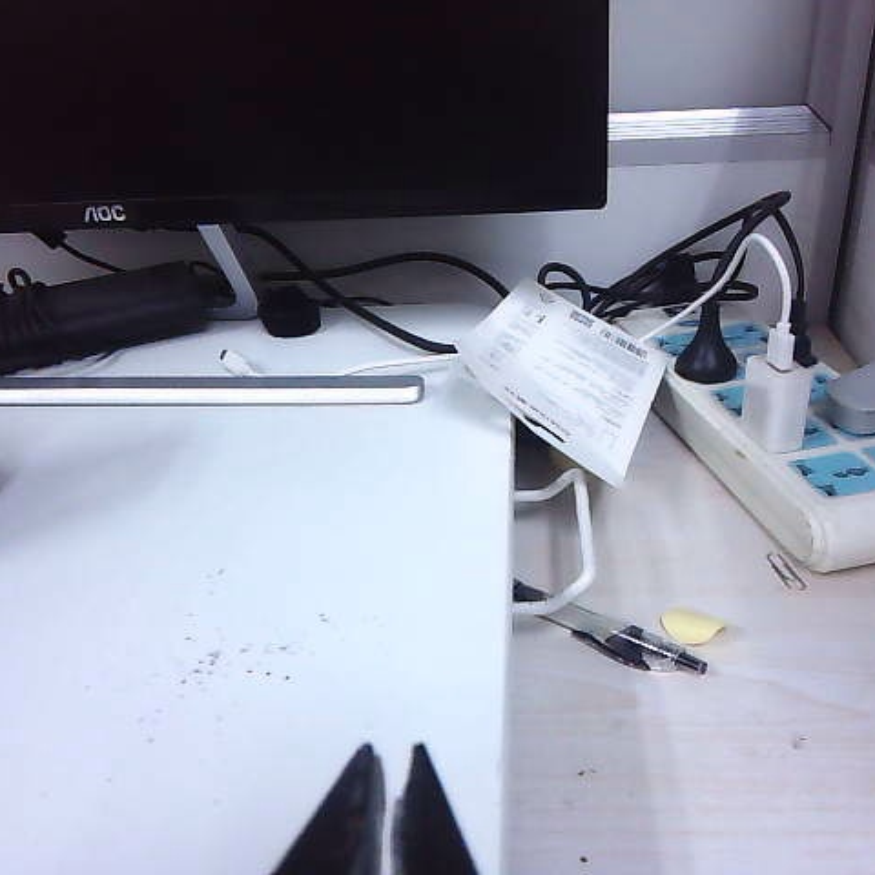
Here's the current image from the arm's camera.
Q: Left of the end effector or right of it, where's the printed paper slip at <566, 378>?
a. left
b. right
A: b
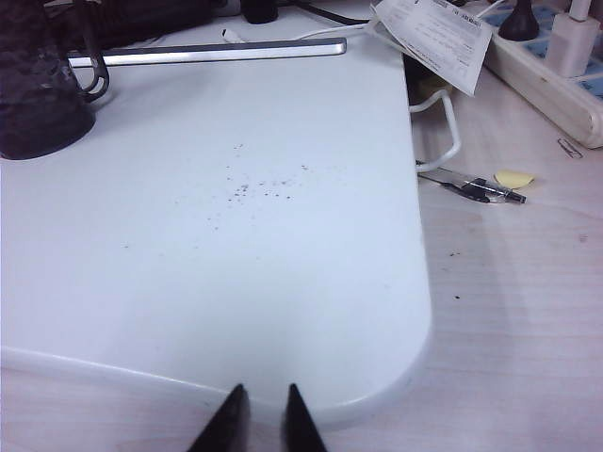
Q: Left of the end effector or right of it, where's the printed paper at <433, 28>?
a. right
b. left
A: a
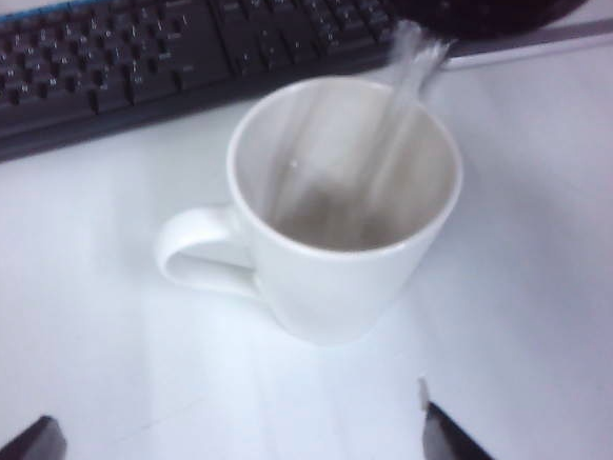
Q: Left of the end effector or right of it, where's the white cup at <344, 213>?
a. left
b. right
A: b
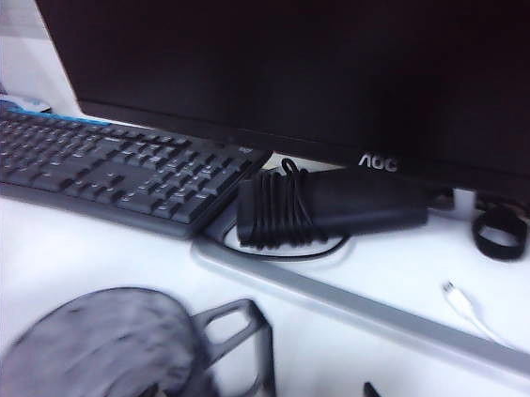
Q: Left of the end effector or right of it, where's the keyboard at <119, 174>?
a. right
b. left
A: b
